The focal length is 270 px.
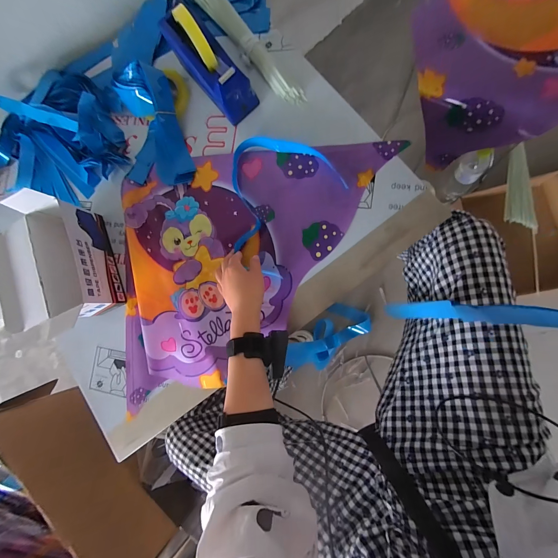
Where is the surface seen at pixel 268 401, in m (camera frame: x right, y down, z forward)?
(-0.014, 0.164, 0.363)

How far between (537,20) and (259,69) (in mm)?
520

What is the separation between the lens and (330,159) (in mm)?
513

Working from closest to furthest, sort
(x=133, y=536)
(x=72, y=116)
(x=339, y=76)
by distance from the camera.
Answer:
(x=72, y=116)
(x=133, y=536)
(x=339, y=76)

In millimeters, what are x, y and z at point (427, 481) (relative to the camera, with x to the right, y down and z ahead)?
(206, 280, 377)

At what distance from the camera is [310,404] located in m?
0.939

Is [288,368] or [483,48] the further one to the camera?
[288,368]

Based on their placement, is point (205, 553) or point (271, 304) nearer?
point (205, 553)

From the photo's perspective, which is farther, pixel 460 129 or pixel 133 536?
pixel 133 536

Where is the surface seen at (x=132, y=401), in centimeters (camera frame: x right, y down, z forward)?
(-29.8, 24.8, 55.4)

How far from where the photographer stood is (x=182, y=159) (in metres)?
0.580

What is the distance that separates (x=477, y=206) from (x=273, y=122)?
2.235 feet

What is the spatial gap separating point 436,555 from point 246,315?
0.345 metres

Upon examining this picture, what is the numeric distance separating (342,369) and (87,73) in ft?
3.472

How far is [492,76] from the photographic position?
0.509 metres

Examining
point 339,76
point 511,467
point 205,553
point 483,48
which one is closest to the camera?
point 205,553

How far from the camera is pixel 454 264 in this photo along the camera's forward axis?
42.7cm

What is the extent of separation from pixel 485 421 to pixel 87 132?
89.2 cm

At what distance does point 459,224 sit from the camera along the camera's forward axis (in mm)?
444

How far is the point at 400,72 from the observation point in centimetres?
93.3

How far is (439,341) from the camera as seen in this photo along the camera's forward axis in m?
0.424

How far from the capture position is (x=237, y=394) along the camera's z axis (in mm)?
347

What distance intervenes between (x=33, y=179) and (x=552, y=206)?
1.463 m
